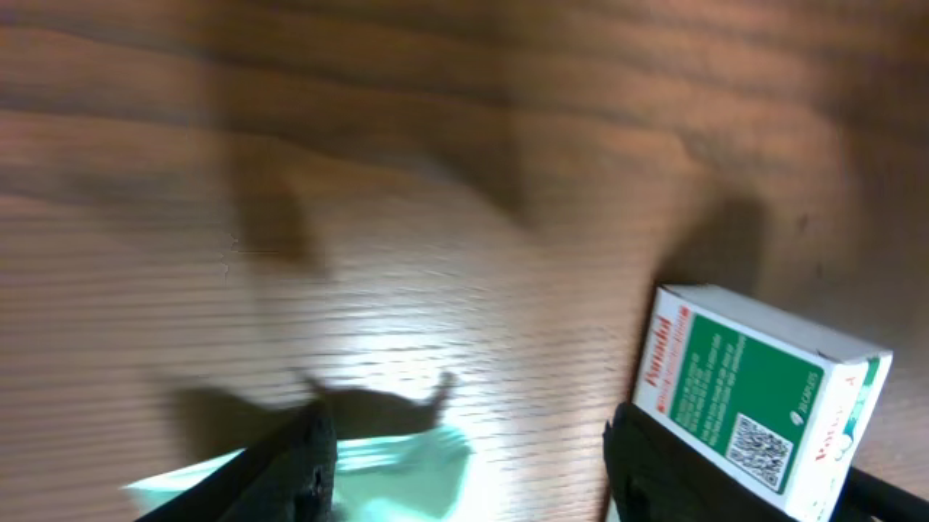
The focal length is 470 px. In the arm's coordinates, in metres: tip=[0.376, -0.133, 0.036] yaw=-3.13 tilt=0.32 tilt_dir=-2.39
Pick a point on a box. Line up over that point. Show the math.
Box: at (759, 384)
Where the gripper would land: (429, 342)
Offset right in the image ≈ 0.078 m
Offset up in the image ≈ -0.002 m
Image right, in the arm's axes = (cos(yaw), sin(yaw)) = (cos(-3.13), sin(-3.13)) = (-1.000, -0.012)
Image up, in the arm's axes = (-sin(yaw), cos(yaw)) = (0.012, -1.000)
Move = offset right · image right + offset up · image up = 0.078 · (-1.000, -0.012) + (-0.002) · (0.012, -1.000) = (-0.078, 0.001) m
Target = tip + move = (0.376, -0.133) + (-0.078, 0.001) = (0.298, -0.132) m
Length of the move = √((-0.078)² + 0.001²) = 0.078 m
Lined up already (within 0.02 m)? 0.078 ≥ 0.02, so no
